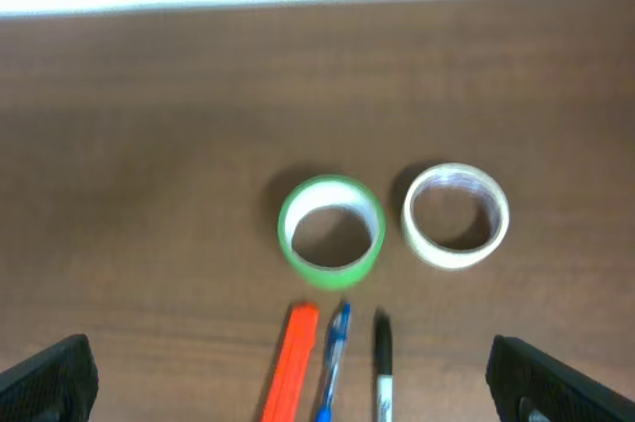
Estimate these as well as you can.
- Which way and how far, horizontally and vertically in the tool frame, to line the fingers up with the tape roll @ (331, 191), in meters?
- Right 0.031 meters; down 0.074 meters
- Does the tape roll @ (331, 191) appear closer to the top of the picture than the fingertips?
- Yes
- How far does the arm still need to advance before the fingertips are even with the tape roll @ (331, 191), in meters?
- 0.277 meters
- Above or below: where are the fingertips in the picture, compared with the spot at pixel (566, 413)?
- Above
